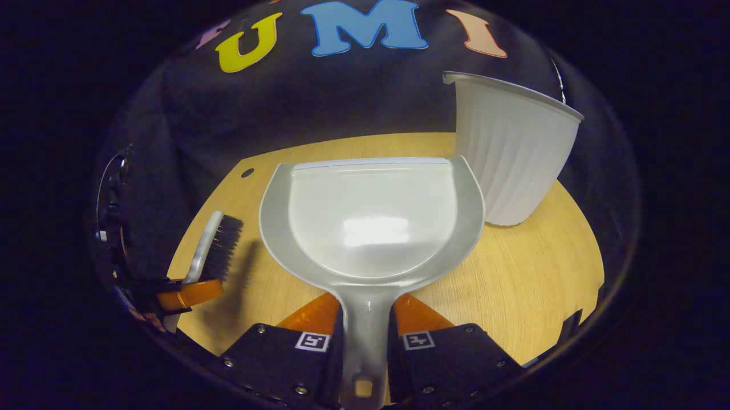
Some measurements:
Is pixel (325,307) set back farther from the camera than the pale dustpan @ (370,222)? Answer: No
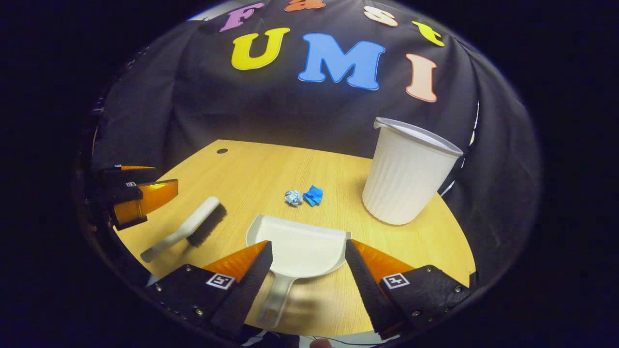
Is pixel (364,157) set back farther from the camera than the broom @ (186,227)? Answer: Yes
